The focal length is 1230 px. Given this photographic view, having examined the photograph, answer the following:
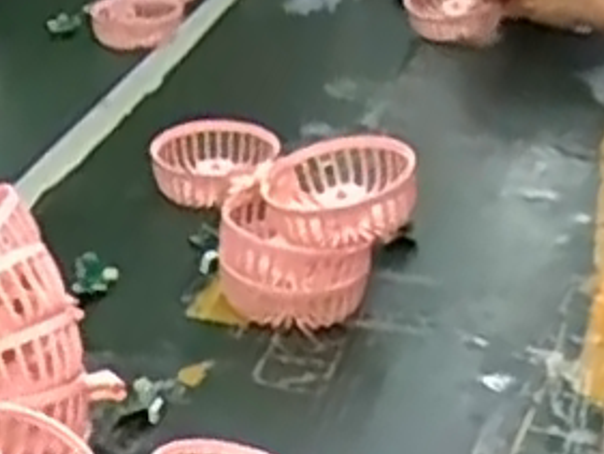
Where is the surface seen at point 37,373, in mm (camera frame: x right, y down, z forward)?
(-120, 66, 548)

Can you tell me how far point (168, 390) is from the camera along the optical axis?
66.3 centimetres

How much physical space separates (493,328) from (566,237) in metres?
0.139

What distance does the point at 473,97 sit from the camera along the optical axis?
1.034 meters

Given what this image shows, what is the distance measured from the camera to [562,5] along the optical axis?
1.090 metres

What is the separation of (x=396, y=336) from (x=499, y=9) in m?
0.496

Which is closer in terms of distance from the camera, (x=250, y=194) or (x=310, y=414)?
(x=310, y=414)

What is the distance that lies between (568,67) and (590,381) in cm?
47.1

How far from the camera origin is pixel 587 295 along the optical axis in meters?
0.760

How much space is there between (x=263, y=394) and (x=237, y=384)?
0.017 metres

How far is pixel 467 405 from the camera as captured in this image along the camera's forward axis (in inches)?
26.04

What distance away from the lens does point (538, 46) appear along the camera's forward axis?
1.120 m

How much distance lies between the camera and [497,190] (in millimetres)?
891

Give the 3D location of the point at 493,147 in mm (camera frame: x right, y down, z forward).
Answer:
(143, -59, 948)

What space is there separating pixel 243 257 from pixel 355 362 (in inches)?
3.49

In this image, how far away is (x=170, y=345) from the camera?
72.7 cm

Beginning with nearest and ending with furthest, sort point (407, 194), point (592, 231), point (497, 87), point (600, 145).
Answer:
point (407, 194) → point (592, 231) → point (600, 145) → point (497, 87)

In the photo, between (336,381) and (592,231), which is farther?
(592,231)

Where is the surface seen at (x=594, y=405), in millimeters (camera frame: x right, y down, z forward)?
(155, 95, 667)

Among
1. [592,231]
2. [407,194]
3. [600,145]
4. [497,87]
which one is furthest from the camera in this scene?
[497,87]

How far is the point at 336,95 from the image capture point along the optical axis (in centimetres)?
102.5

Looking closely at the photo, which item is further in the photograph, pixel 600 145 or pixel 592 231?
pixel 600 145

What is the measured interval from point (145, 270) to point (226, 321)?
89 millimetres
